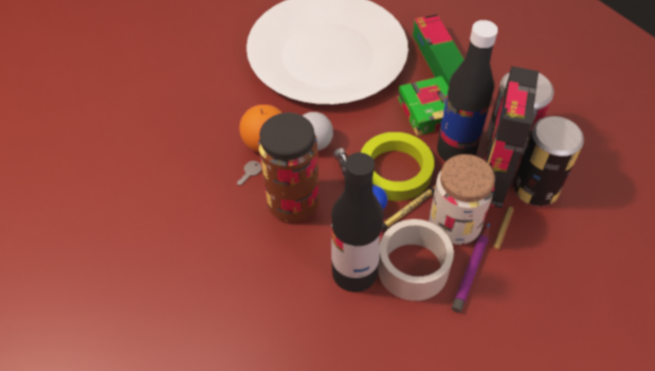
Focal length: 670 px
- the can at <547, 160> or the bottle at <357, 227> farther away: The can.
- closer to viewer the jar at <462, 197> vs the spot at pixel <309, 99>: The jar at <462, 197>.
- the spot at pixel <369, 195> compared to the spot at pixel <642, 280>, nearer: The spot at pixel <369, 195>.
